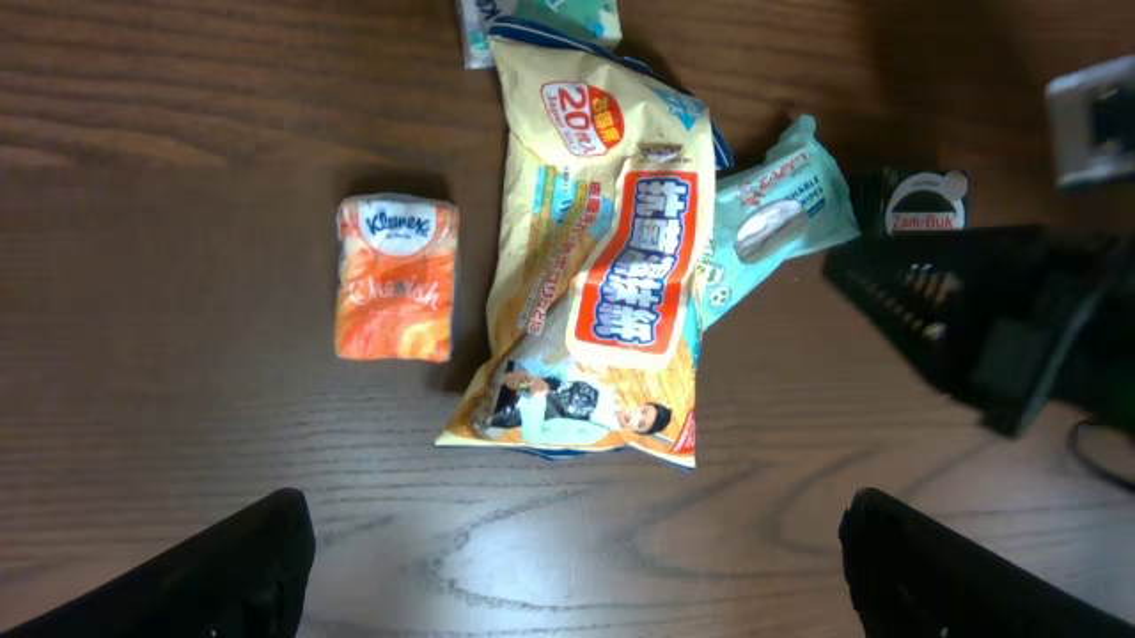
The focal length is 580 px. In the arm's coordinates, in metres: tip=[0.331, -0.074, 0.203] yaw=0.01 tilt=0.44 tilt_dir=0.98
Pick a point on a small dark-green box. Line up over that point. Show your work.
Small dark-green box: at (923, 202)
Spot straight below the gripper: (465, 345)
Offset right in the picture: about 0.258 m
Offset up in the picture: about 0.080 m
Picture right, in the arm's axes = (cos(yaw), sin(yaw)) = (cos(0.01), sin(0.01)) = (1.000, 0.010)
Picture up, in the arm's axes = (-sin(yaw), cos(yaw)) = (-0.010, 1.000)
Move = offset right * picture right + offset up * picture up = 0.258 * (1.000, 0.010) + 0.080 * (-0.010, 1.000) = (0.257, 0.083) m
Goal = tip + move = (0.331, -0.074) + (0.257, 0.083) = (0.588, 0.009) m
Length of the move = sqrt(0.257^2 + 0.083^2) = 0.270 m
Already lined up (within 0.02 m)? 0.270 >= 0.02, so no
